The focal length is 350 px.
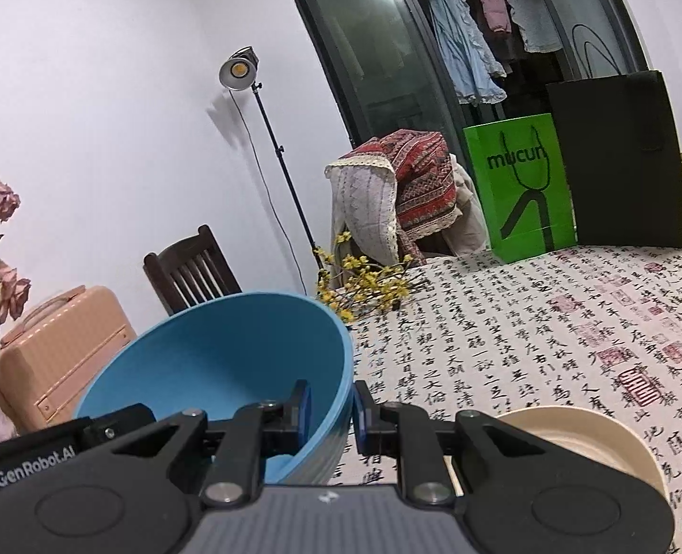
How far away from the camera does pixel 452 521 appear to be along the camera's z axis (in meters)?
0.045

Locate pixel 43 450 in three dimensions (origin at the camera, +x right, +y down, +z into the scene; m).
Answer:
(-0.111, 0.062, 0.084)

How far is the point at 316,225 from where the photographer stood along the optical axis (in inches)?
78.46

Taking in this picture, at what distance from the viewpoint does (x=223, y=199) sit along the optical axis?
5.293 feet

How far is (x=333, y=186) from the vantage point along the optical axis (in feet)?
4.280

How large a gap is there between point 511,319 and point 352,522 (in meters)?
0.499

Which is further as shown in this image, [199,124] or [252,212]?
[252,212]

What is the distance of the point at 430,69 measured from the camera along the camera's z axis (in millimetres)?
1847

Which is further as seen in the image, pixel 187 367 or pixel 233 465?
pixel 187 367

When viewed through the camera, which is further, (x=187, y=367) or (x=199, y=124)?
(x=199, y=124)

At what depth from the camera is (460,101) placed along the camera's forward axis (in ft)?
7.605

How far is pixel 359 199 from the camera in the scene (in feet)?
3.907

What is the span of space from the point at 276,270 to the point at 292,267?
220 millimetres

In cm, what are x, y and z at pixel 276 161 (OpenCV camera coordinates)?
(-34.9, -64.2, 186.9)

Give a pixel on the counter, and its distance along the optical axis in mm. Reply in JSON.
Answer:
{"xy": [519, 322], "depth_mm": 462}

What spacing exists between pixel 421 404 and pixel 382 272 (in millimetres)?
327

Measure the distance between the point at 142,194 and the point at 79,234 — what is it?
33.6cm

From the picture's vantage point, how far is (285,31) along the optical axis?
1.732 meters
